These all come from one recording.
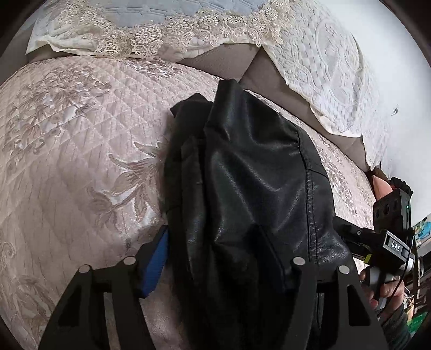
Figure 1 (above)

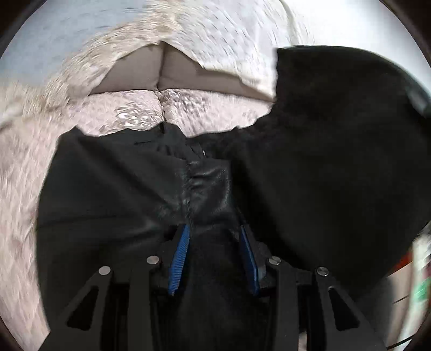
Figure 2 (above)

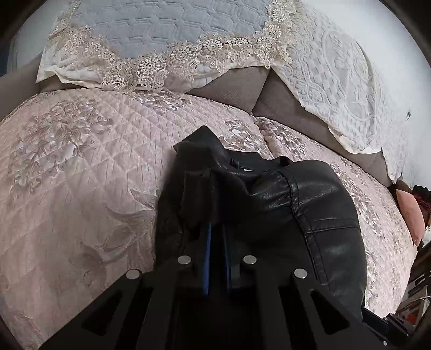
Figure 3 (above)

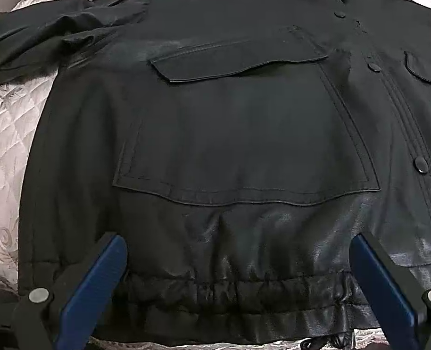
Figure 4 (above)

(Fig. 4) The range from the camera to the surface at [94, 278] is 8.7 cm.
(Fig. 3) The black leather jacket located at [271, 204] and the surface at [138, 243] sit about 11.0 cm from each other.
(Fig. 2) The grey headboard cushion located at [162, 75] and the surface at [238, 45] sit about 24.9 cm from each other.
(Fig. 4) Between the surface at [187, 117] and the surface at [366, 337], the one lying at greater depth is the surface at [187, 117].
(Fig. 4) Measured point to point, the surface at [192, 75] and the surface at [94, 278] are 17.9 cm apart.
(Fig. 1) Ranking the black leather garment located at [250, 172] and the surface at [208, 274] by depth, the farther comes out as the black leather garment located at [250, 172].
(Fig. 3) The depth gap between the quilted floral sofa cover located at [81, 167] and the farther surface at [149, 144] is 6.0 cm.
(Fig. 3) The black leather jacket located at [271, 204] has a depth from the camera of 13.1 cm.
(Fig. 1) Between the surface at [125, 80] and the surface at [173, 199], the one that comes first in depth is the surface at [173, 199].
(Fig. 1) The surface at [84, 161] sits 10.9 cm from the camera.
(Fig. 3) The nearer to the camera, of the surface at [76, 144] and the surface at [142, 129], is the surface at [76, 144].
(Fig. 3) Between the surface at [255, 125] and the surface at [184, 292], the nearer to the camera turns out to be the surface at [184, 292].
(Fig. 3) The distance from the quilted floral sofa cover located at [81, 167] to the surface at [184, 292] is 15.1 cm.
